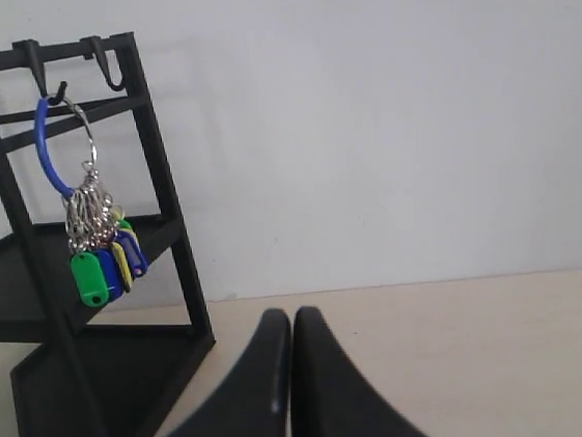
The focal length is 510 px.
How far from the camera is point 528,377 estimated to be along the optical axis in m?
0.519

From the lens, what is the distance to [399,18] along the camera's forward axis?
0.594m

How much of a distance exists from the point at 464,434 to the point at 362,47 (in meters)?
0.431

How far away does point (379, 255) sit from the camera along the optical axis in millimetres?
718

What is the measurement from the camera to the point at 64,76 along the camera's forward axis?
0.673 m

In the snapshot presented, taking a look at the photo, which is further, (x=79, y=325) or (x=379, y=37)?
(x=379, y=37)

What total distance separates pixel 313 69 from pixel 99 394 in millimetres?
463

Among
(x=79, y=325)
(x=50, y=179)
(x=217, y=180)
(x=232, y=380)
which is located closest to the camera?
(x=232, y=380)

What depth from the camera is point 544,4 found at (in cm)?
56.8

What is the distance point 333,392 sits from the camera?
8.1cm

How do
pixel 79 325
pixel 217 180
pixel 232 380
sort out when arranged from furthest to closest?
pixel 217 180, pixel 79 325, pixel 232 380

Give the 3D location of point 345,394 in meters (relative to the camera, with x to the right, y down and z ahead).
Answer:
(0.009, 0.028, 0.081)

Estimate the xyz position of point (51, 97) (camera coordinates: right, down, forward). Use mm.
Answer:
(-191, -97, 410)

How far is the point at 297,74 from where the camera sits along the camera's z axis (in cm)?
63.6

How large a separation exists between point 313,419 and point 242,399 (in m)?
0.011

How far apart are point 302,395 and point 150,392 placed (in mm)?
548

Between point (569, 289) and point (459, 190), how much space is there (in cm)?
18.3

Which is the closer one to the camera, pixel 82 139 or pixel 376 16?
pixel 376 16

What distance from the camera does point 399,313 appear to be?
66.6 cm

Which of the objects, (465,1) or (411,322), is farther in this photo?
(411,322)

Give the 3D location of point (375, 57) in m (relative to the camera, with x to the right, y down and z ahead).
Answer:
(0.102, -0.194, 0.615)

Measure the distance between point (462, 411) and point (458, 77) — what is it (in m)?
0.374

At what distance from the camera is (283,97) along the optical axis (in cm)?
64.9
